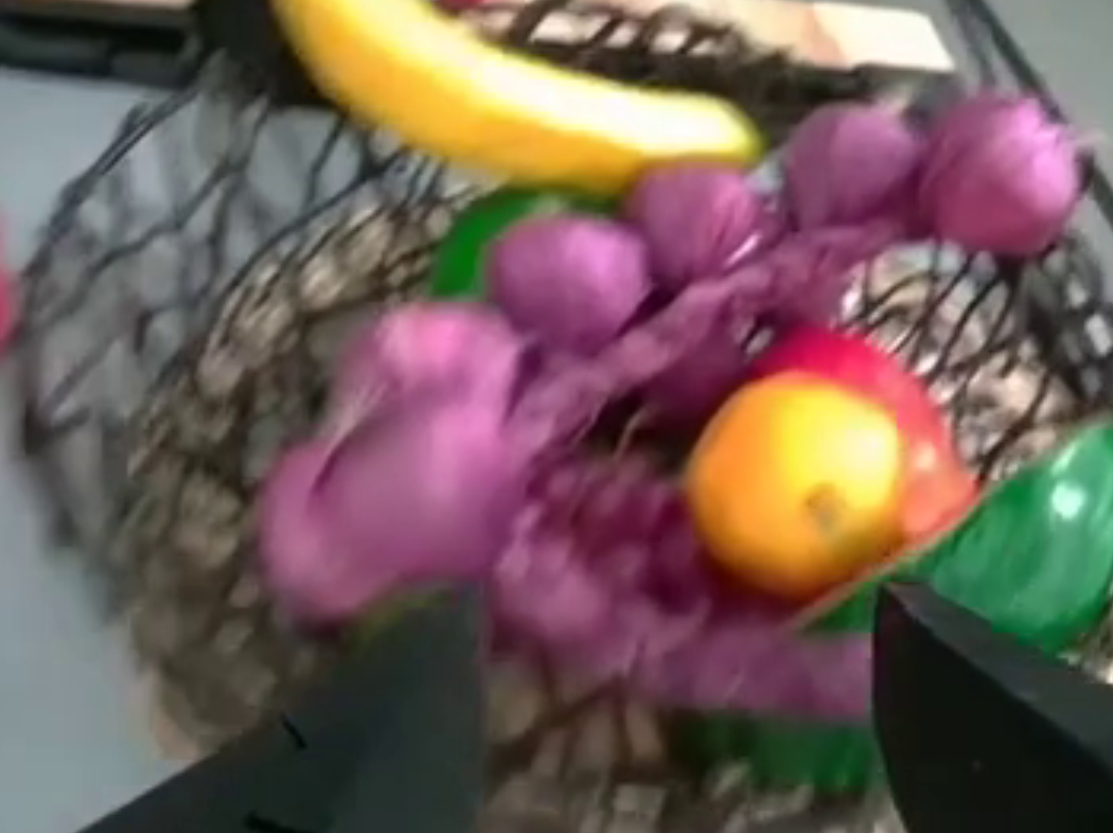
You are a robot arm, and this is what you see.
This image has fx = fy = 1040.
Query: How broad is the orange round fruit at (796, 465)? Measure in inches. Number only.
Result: 2.1
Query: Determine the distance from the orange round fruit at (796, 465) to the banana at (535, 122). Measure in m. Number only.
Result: 0.148
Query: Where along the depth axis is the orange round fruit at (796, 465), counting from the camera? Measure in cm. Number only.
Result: 24.9
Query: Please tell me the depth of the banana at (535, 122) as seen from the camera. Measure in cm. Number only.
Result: 32.5
